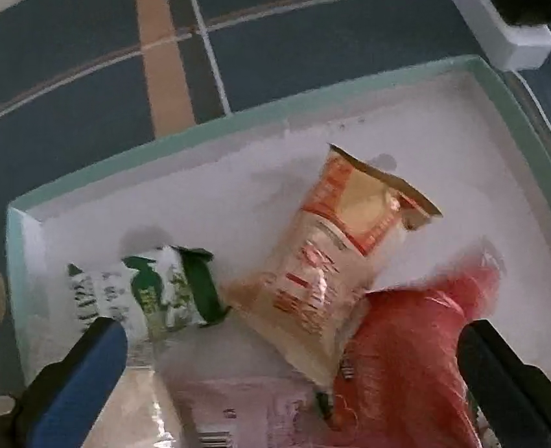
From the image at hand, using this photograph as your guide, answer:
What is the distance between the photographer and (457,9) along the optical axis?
250 mm

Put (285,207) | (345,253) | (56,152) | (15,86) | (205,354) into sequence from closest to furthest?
1. (345,253)
2. (205,354)
3. (285,207)
4. (56,152)
5. (15,86)

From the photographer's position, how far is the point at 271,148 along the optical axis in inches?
8.57

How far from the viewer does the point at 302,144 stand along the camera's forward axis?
0.22 meters

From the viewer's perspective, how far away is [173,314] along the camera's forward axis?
6.62 inches

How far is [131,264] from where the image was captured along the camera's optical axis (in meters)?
0.18

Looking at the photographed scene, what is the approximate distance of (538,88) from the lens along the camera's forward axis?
0.22 metres

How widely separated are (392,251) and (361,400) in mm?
66

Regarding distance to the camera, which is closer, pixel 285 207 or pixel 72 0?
pixel 285 207

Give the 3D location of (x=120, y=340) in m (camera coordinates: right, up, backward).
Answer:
(-0.041, -0.031, -0.097)

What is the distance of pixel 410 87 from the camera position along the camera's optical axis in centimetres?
20.8

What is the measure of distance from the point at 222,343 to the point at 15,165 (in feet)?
0.62

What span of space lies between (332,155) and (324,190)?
24 millimetres

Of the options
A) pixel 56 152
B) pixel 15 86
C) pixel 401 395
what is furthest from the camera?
pixel 15 86

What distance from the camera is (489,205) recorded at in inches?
7.84

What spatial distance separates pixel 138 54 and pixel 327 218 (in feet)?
0.63

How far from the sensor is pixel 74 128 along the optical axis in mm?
237

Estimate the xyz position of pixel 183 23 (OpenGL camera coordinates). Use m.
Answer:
(-0.069, 0.146, -0.259)

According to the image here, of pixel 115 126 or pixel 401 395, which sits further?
pixel 115 126

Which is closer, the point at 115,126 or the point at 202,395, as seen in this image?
the point at 202,395

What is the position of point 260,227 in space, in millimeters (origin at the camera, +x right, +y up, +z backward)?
(-8, -2, -205)

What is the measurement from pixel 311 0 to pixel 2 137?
0.25 metres

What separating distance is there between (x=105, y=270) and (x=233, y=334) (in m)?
0.07
